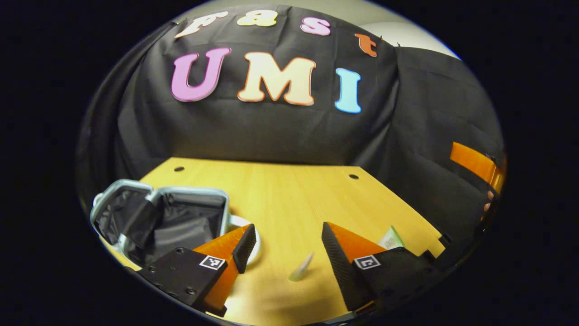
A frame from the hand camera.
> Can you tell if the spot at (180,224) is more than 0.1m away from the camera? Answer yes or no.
Yes
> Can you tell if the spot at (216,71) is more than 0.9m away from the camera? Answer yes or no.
No
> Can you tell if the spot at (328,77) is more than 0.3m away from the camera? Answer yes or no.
Yes
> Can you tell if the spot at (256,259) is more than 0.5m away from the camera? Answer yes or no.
No
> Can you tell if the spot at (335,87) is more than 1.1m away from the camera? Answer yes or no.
No
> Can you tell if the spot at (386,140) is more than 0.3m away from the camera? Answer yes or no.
Yes
